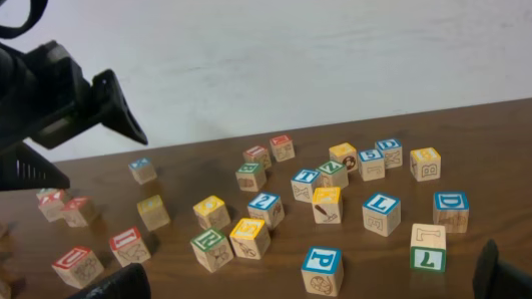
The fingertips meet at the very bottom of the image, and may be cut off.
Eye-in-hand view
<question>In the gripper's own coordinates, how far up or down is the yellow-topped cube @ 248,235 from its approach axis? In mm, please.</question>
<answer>Down by 124 mm.</answer>
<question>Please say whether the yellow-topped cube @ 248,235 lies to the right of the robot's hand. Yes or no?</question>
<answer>No.</answer>
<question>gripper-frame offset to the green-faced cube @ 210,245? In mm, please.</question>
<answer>Left by 101 mm, down by 131 mm, forward by 197 mm.</answer>
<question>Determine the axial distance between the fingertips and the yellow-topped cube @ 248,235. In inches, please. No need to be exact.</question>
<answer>8 in.</answer>
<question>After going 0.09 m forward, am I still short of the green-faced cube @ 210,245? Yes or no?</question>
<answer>Yes.</answer>
